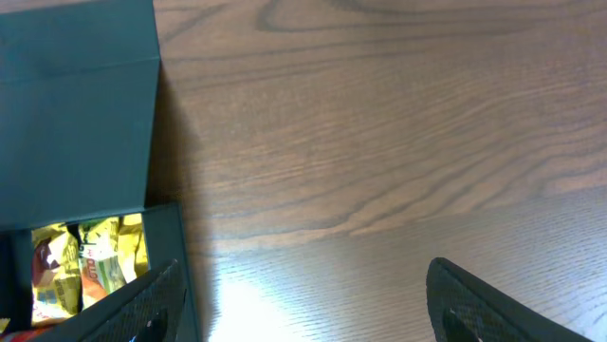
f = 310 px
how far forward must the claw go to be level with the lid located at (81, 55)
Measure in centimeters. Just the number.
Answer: 29.6
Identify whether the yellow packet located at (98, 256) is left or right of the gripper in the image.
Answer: left
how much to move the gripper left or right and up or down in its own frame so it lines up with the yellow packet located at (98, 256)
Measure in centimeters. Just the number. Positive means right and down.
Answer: [-21.0, 14.2]
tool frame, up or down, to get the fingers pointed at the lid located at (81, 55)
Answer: up
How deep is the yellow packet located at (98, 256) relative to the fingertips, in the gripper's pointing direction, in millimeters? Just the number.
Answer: 176
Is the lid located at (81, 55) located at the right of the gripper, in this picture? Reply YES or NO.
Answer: NO
